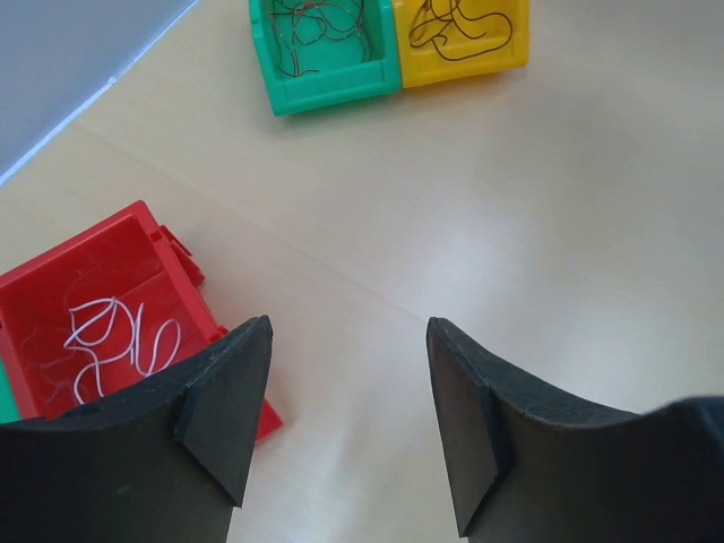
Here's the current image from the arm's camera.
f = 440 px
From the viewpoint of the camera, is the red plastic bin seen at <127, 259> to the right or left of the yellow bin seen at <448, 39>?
left

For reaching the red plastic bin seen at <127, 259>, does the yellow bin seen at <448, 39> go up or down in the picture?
down

